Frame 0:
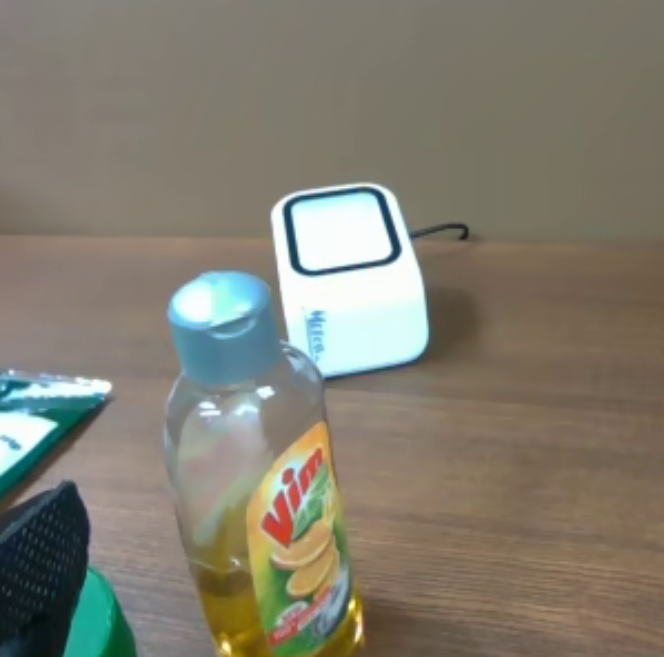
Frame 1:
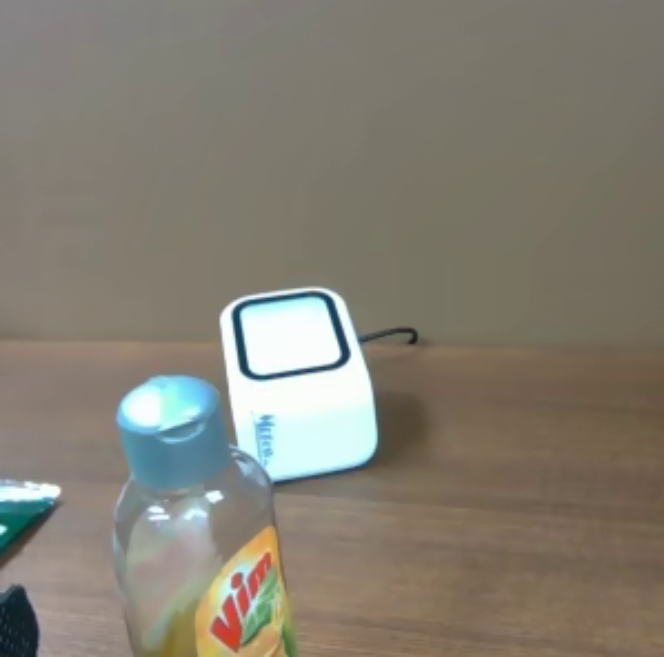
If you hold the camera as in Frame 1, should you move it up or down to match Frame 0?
down
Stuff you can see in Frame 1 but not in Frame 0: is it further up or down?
up
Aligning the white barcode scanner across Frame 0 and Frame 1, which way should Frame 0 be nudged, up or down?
down
